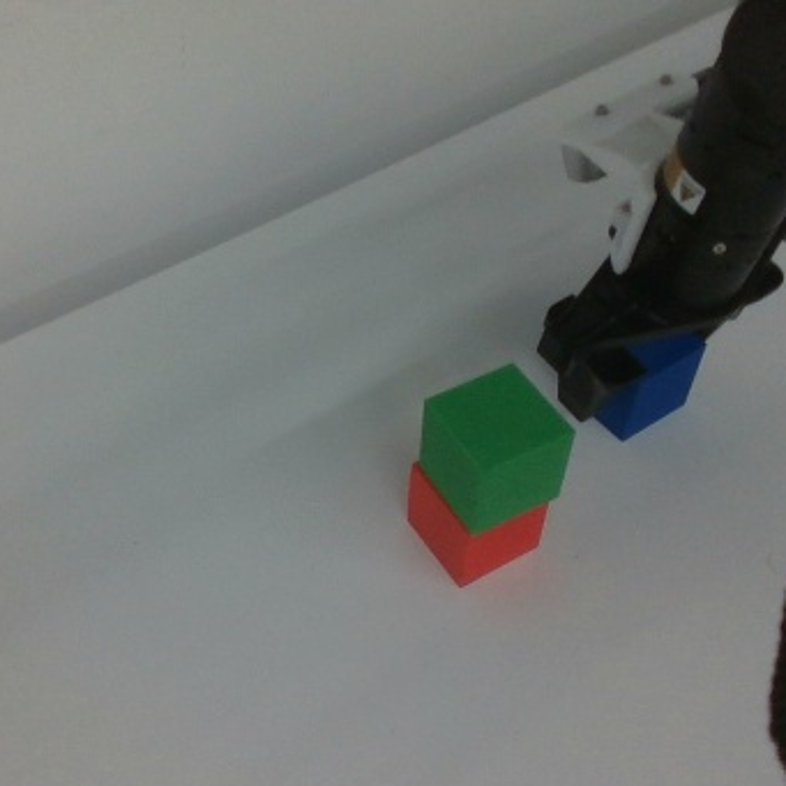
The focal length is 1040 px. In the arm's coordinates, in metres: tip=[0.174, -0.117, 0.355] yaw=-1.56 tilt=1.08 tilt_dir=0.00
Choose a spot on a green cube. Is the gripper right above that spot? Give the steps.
Green cube: pixel (496, 434)
Spot straight below the gripper: below the picture
Offset right in the picture ≈ 0.075 m
Offset up in the picture ≈ 0.233 m
Picture right, in the arm's axes = (cos(yaw), sin(yaw)) = (cos(-1.56), sin(-1.56)) = (0.011, -1.000)
Picture up, in the arm's axes = (-sin(yaw), cos(yaw)) = (1.000, 0.011)
Move = offset right × picture right + offset up × picture up = 0.075 × (0.011, -1.000) + 0.233 × (1.000, 0.011) = (0.234, -0.072) m
Target = tip + move = (0.174, -0.117) + (0.234, -0.072) = (0.408, -0.189) m
Distance to move = √(0.234² + (-0.072)²) = 0.245 m
Lined up (within 0.02 m)? 0.245 ≥ 0.02, so no
